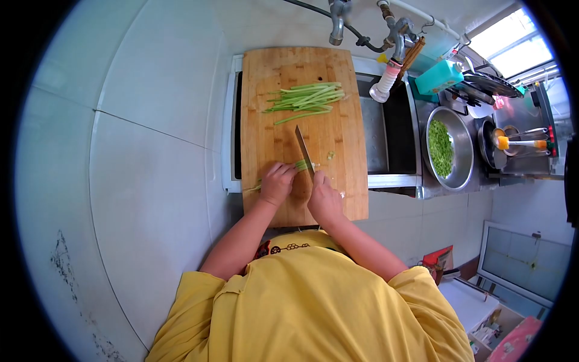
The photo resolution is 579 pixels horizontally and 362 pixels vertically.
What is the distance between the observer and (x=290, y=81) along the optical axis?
495 mm

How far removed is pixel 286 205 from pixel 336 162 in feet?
0.603

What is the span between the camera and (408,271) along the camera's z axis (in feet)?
0.908

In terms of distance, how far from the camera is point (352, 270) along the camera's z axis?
25.1 cm

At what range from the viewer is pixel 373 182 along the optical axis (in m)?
0.558

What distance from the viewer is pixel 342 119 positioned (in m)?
0.511

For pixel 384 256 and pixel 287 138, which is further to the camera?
pixel 287 138

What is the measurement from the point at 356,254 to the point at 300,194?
0.752 ft

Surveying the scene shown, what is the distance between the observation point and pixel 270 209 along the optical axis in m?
0.423

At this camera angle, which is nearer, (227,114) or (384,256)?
(384,256)

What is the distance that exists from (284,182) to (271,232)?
0.816ft

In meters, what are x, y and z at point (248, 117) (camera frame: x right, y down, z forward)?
(-0.142, -0.182, 0.492)

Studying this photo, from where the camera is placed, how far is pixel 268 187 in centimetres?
43.4

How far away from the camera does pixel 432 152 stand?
0.538m

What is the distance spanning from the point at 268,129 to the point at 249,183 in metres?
0.160

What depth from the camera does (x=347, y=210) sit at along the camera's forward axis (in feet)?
1.704

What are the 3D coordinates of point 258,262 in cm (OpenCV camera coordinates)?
(-7.8, 15.8, 32.9)

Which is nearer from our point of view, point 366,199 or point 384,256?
point 384,256

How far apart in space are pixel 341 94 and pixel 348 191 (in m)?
0.288

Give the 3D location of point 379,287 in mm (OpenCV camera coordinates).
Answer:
(110, 144, 204)

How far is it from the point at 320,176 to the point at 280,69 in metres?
0.362
